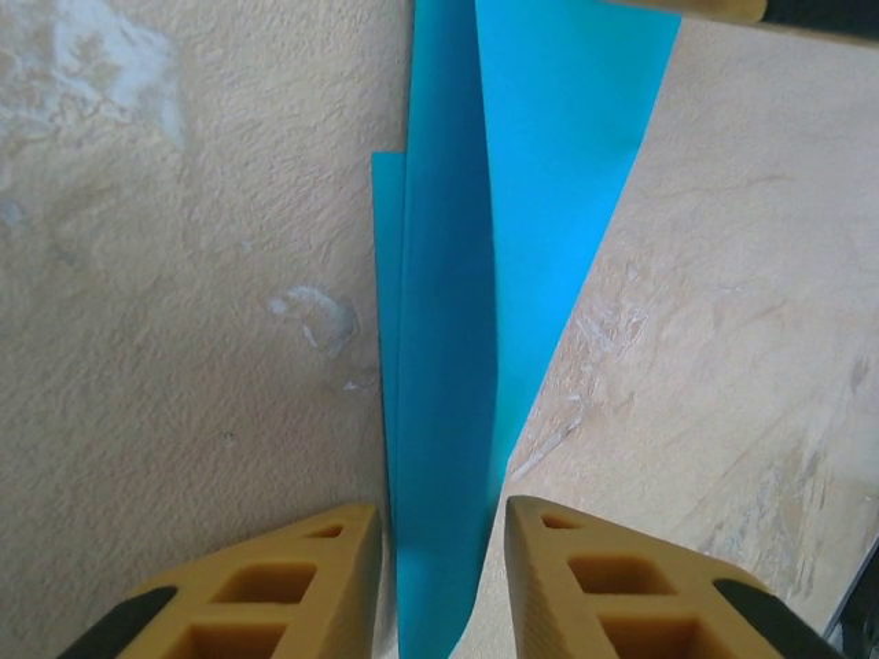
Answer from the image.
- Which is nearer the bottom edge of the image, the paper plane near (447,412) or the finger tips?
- The finger tips are closer to the bottom edge than the paper plane near (447,412).
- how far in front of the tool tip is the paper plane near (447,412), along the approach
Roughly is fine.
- Looking down the gripper's axis, the fingertips are behind the paper plane near (447,412) by 0.01 m.
